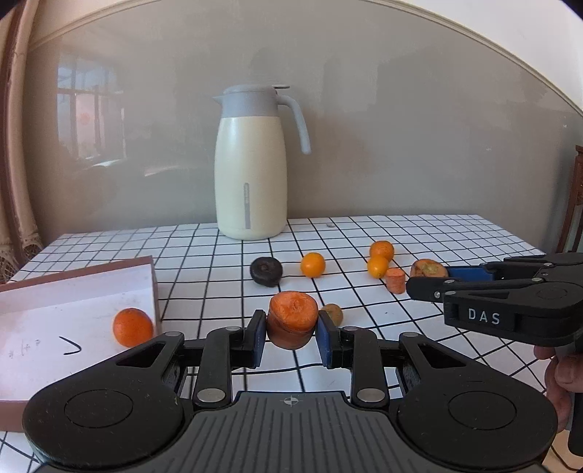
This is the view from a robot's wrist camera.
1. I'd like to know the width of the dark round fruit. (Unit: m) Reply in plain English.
Maybe 0.043 metres.
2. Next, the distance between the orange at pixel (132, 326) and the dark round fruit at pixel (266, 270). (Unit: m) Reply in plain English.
I get 0.179 metres.
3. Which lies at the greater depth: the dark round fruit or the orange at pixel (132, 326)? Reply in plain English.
That's the dark round fruit.
